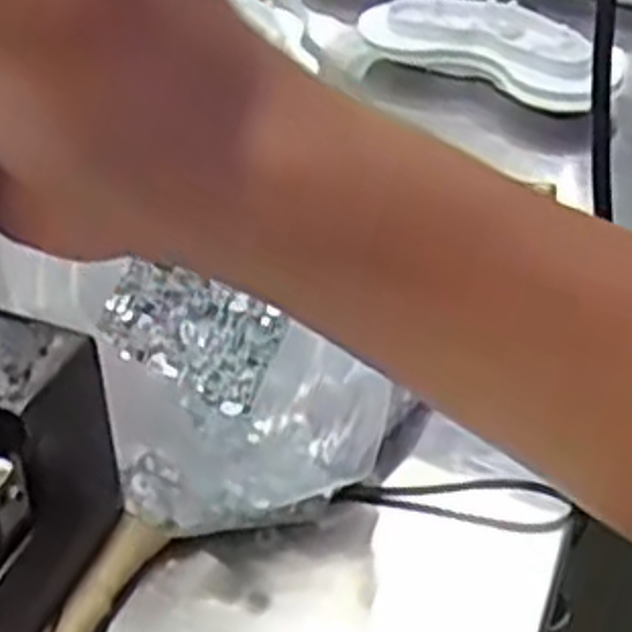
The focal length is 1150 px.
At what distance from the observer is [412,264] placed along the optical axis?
242 millimetres

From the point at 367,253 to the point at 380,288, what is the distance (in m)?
0.01

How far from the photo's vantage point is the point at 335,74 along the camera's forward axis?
2.208 ft

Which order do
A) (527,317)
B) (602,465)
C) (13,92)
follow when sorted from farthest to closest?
1. (602,465)
2. (527,317)
3. (13,92)

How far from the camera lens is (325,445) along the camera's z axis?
1.255ft

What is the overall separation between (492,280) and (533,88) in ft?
1.25

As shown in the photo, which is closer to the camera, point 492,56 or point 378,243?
point 378,243

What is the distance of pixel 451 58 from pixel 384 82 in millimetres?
47

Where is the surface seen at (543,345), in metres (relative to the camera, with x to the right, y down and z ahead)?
(0.053, 0.007, 0.264)

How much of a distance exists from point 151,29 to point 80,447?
0.22 meters

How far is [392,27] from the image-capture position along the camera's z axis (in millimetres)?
653

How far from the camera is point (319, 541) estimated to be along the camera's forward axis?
1.313 ft

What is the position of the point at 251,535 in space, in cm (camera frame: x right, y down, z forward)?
(-2.1, 7.4, 39.0)

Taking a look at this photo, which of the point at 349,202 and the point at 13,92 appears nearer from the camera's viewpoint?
the point at 13,92

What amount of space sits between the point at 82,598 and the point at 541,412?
0.528ft

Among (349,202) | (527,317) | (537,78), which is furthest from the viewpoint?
(537,78)

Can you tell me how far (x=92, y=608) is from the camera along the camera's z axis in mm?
356

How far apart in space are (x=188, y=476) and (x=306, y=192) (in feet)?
0.54

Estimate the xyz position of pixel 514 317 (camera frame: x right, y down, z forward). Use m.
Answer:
(0.045, 0.000, 0.258)

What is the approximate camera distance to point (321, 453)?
383 mm

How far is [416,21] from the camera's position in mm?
653

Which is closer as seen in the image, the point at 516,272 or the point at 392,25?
the point at 516,272

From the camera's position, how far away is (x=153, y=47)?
7.28 inches
